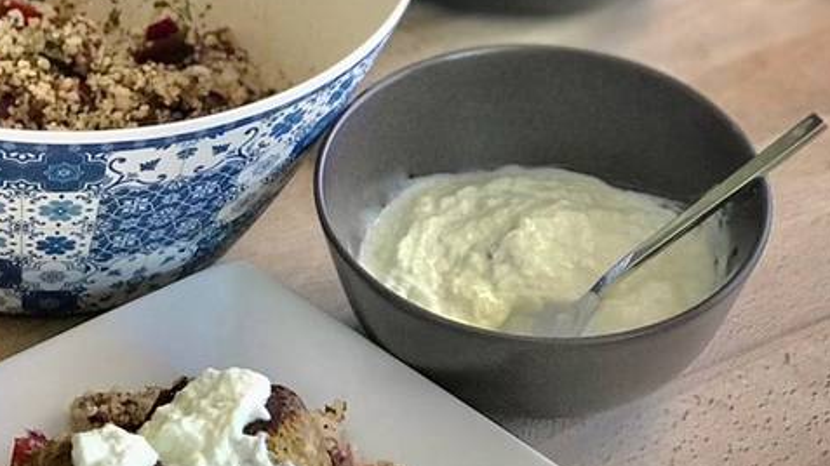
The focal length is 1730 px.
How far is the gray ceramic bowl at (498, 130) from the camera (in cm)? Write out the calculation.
Edges: (317, 215), (773, 215)
Actual size across the line of sight ≈ 21.9 cm
Size in pixels = 773 − 317 = 456 px
Depth = focal length × actual size ÷ size in pixels = 1730 × 21.9 ÷ 456 = 83.1 cm
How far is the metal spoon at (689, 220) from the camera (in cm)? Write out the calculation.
Edges: (521, 332), (826, 125)
Actual size across the line of sight ≈ 16.2 cm
Size in pixels = √((826 − 521)² + (332 − 125)²) = 369 px
Depth = focal length × actual size ÷ size in pixels = 1730 × 16.2 ÷ 369 = 76.0 cm
